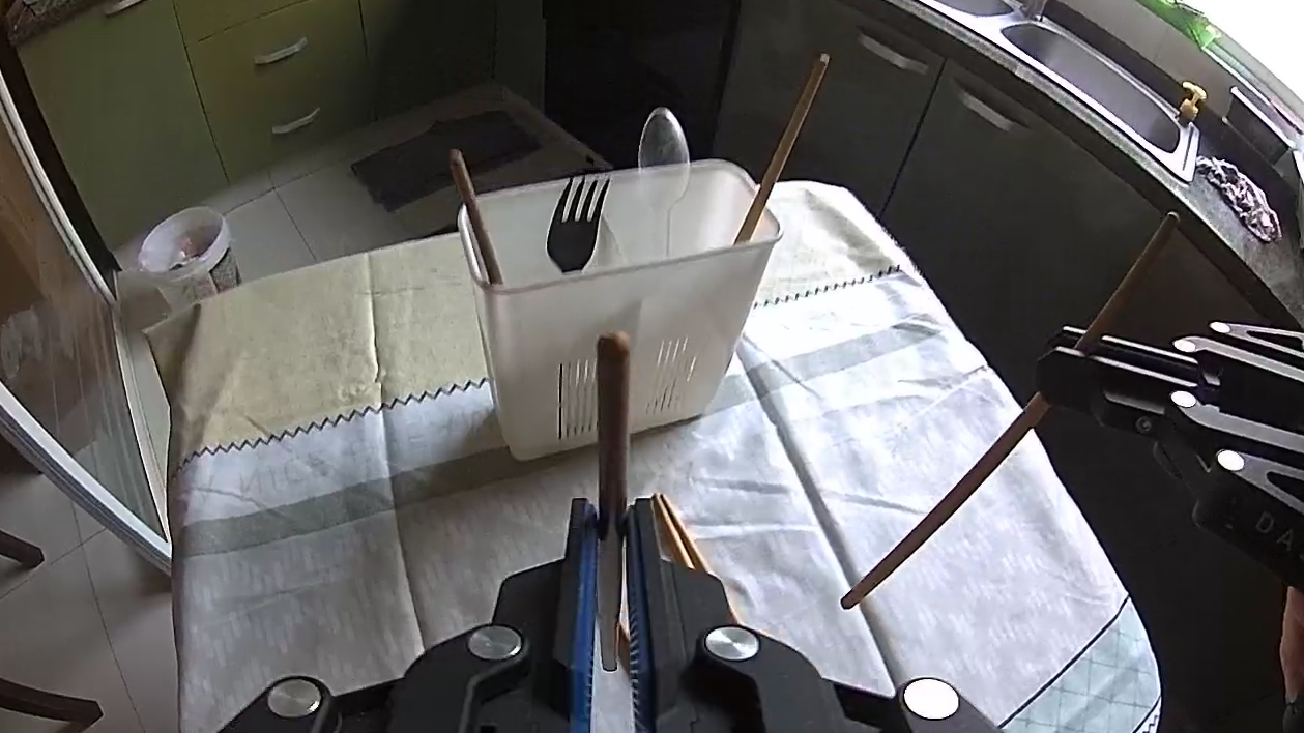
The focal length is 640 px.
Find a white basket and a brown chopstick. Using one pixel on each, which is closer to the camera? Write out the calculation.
White basket: at (678, 304), depth ≈ 29.9 cm
Brown chopstick: at (477, 229), depth ≈ 27.1 cm
Comparison: 27.1 < 29.9
Answer: brown chopstick
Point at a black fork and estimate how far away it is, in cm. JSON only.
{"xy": [575, 220], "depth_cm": 31.4}
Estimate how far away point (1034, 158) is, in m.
0.724
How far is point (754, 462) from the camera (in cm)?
39.3
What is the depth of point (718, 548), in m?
0.357
